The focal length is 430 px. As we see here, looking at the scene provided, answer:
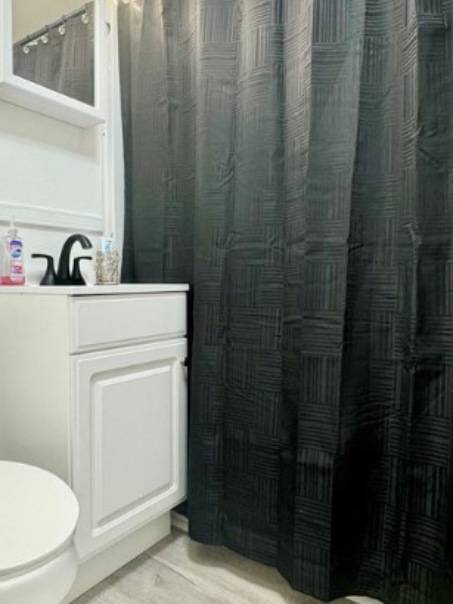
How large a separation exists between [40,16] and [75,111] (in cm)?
29

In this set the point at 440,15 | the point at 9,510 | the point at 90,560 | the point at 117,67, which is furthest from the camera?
the point at 117,67

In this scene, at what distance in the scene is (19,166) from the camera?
1.33 metres

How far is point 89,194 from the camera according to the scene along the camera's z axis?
5.05 feet

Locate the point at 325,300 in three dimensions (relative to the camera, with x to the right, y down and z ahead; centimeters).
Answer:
(25, -1, 114)

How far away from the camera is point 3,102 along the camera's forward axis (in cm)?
128

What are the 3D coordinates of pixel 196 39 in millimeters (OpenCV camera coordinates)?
(-102, -865, 1394)

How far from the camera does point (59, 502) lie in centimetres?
82

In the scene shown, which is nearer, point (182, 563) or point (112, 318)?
point (112, 318)

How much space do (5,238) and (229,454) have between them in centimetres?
97

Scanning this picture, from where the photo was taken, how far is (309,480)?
1.17 metres

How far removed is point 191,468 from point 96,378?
0.50m

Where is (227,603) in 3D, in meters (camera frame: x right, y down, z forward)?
(0.00, 0.83, 1.23)

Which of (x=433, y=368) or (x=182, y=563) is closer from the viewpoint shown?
(x=433, y=368)

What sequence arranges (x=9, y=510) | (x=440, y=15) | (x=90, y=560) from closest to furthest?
(x=9, y=510), (x=440, y=15), (x=90, y=560)

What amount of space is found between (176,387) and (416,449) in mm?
690

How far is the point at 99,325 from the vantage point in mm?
1103

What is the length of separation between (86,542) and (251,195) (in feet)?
3.44

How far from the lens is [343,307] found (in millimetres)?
1125

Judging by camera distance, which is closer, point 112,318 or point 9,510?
point 9,510

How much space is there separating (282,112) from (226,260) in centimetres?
46

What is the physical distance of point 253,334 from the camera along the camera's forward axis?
1.32m

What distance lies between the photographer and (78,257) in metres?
1.38
